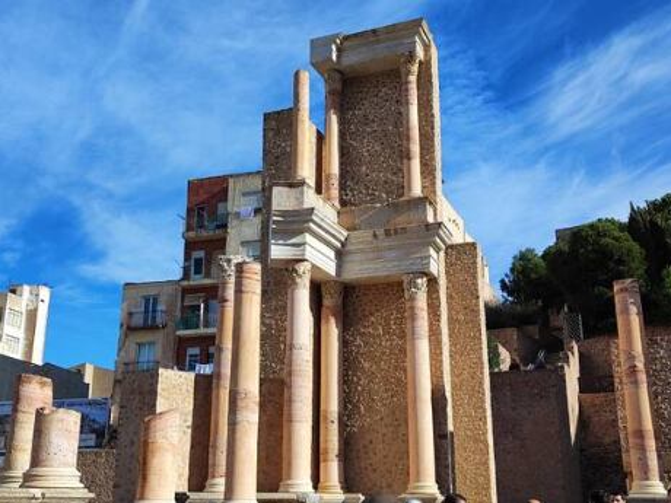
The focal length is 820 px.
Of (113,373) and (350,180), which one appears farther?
(113,373)

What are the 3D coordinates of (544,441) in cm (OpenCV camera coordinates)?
(587, 532, 2313)

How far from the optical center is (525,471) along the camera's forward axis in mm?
22986

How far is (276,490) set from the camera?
1512 cm

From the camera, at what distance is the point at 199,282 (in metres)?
34.9

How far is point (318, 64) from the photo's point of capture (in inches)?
699

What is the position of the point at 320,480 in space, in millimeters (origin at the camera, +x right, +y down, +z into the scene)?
(-279, 4166, 14967)

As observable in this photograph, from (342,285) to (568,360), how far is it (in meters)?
12.7

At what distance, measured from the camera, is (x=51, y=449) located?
38.5 feet

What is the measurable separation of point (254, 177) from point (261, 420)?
21234mm

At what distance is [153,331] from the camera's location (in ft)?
119

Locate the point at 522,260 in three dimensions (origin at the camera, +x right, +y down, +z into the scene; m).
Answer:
(10.75, 0.50, 47.28)

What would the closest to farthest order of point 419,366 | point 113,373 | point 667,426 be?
point 419,366
point 667,426
point 113,373

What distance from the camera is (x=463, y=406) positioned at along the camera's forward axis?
625 inches

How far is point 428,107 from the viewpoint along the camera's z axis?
57.8 feet

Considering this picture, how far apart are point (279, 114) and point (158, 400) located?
29.9 feet

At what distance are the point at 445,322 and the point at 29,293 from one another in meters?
40.9

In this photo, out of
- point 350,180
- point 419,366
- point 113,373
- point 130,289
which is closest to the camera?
point 419,366

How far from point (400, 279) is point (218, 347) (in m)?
4.24

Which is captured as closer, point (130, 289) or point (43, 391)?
point (43, 391)

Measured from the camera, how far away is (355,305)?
54.2ft

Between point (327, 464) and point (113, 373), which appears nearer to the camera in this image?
point (327, 464)

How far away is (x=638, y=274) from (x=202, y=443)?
27.3 metres
